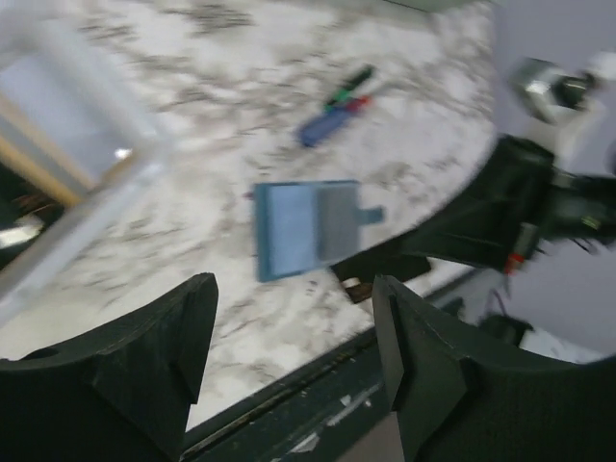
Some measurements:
The camera is separated from the blue-handled screwdriver at (322, 126) by 42.4 centimeters.
The camera is separated from the surface at (450, 419) by 7.3 centimeters.
Between the blue-handled screwdriver at (322, 126) and the surface at (170, 189), the distance is 18.5 centimeters.
From the viewpoint of this photo, the surface at (81, 369) is 6.5 centimeters away.
A string stretched from the surface at (86, 199) to the surface at (1, 224) would measure 5.1 centimeters.
